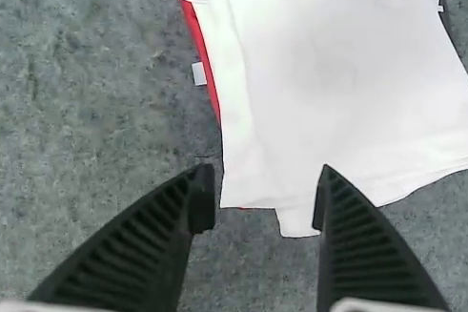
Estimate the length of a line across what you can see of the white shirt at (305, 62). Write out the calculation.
True size ≈ 13.3 cm
Edge pixels: (214, 77), (450, 39)
Size in pixels = sqrt((450 - 214)^2 + (77 - 39)^2) = 239 px
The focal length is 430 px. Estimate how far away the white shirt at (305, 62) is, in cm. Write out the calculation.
Distance from the camera = focal length * true size / size in pixels = 430 * 13.3 / 239 = 23.9 cm
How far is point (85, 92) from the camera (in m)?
0.276
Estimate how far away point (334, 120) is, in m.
0.229
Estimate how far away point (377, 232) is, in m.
0.100
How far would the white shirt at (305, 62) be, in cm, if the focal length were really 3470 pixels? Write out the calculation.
Distance from the camera = focal length * true size / size in pixels = 3470 * 13.3 / 239 = 193.1 cm
